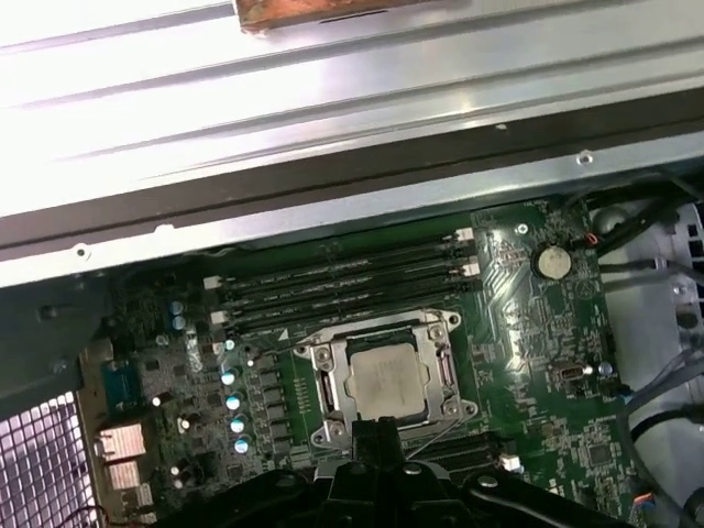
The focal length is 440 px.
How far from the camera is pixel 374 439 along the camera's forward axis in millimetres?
142

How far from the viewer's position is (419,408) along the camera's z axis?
0.26 meters

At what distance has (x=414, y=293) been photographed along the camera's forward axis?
0.862 ft

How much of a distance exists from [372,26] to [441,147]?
0.22 metres

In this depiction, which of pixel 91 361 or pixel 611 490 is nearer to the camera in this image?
pixel 91 361

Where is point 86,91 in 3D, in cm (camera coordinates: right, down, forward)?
(-17.4, -11.7, 28.6)

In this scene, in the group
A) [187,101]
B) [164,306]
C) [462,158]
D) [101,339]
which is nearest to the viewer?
[462,158]

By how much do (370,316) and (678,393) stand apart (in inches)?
8.29

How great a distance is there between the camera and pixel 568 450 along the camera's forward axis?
267 millimetres

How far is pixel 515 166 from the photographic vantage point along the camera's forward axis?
116 mm

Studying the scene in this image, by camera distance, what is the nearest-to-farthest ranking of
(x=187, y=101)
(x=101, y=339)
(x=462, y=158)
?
(x=462, y=158), (x=101, y=339), (x=187, y=101)

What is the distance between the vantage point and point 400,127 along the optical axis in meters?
0.30

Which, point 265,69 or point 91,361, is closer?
point 91,361

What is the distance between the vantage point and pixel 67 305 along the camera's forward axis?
18.9cm

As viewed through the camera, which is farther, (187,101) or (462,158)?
(187,101)

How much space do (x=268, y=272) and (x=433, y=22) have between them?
19.9 centimetres

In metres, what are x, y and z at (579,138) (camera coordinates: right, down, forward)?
(0.061, -0.035, 0.116)

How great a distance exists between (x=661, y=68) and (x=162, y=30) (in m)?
0.34

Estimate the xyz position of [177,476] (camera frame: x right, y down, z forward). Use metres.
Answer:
(-0.101, 0.122, 0.254)

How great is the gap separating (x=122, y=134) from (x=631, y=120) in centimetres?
29.0

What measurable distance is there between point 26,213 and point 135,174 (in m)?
0.19

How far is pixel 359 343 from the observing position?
26.0cm

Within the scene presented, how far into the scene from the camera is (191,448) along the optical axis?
0.861 feet
